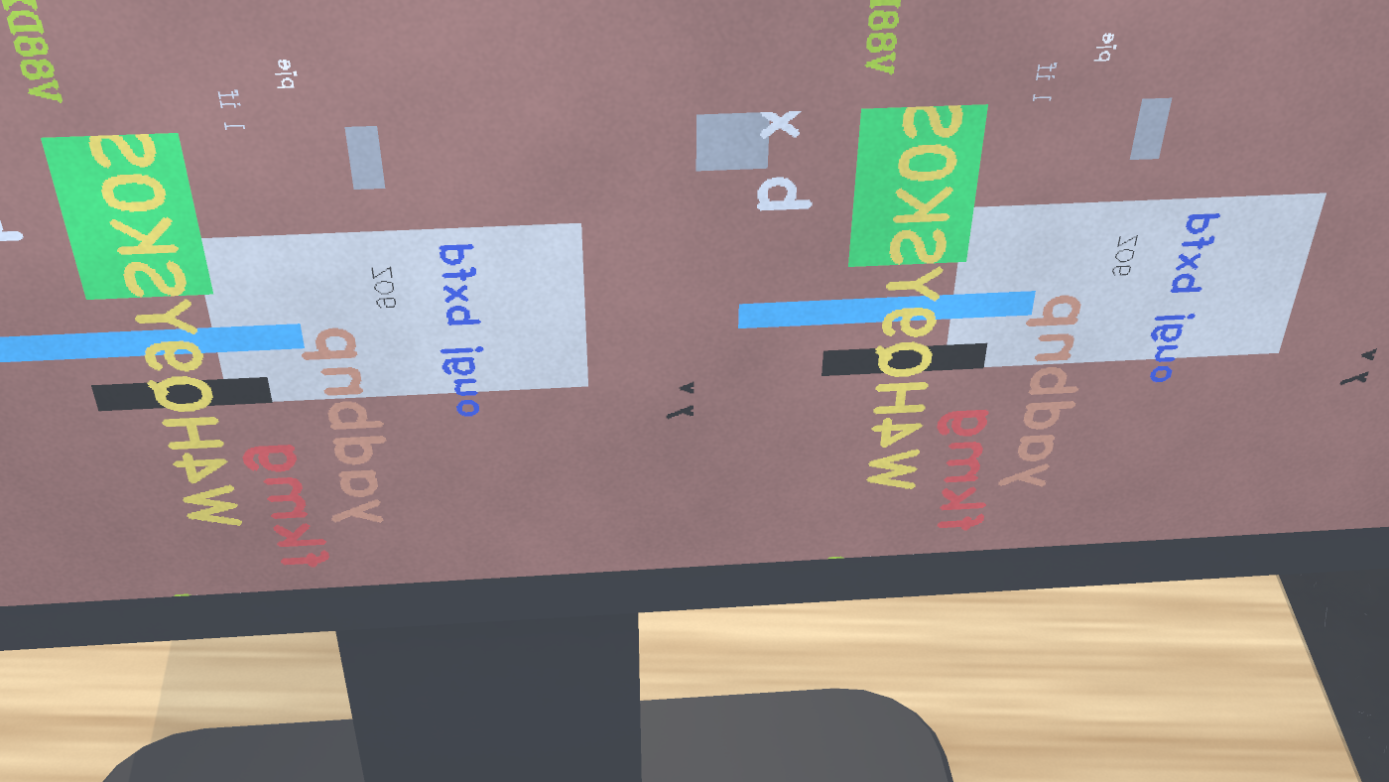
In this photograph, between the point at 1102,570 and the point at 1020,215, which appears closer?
the point at 1020,215

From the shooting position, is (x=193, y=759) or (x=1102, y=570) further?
(x=193, y=759)

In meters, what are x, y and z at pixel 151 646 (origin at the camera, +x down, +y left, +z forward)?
(0.073, 0.156, 0.444)

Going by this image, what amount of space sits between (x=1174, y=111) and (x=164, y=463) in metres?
0.160

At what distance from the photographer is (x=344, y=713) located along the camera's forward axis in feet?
1.395

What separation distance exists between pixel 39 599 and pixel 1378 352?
0.730 feet

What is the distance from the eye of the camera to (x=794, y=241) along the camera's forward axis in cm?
22.6

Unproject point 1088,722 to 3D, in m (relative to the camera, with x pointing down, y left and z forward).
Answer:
(0.091, -0.108, 0.425)

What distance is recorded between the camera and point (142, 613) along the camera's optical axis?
0.855 ft

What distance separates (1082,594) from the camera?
463 mm

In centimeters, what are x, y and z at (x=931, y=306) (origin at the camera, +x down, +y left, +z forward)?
(-1.3, -3.6, 23.5)

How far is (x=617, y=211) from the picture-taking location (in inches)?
8.67

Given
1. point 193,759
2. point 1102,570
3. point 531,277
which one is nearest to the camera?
point 531,277

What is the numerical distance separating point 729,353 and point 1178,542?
9.3 cm

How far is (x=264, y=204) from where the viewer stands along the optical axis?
0.703ft

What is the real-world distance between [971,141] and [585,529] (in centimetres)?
9.0

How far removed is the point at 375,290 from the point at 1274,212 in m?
0.133

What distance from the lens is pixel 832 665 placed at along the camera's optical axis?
0.440 metres

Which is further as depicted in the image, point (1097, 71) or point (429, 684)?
point (429, 684)

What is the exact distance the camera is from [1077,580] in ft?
0.906

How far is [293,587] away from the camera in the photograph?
259mm

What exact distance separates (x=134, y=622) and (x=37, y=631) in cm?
1.6

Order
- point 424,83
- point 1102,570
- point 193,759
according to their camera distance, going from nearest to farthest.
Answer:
point 424,83 < point 1102,570 < point 193,759
